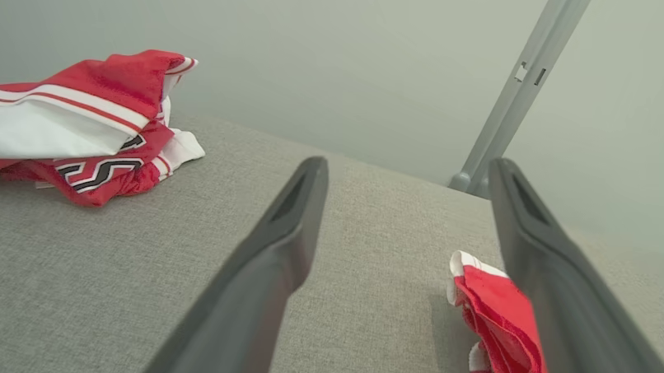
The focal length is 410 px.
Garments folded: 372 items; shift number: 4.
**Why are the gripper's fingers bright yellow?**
They are not yellow; they are grey.

**What distance is point (126, 196) from the camera at? Roughly is fine. Answer in a sentence.**
It's roughly 34 centimetres from the lens.

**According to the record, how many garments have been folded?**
372 items

**How far does the camera sit from point (215, 8)? Roughly is fine. Tell me briefly.**
About 67 centimetres.

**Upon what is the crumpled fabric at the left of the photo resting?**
It is resting on a grey, textured surface.

**Depth to point (0, 231), please. Roughly is fine. Tell me briefly.**
29 centimetres, roughly.

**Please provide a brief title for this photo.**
Gripper Above Red and White Fabric

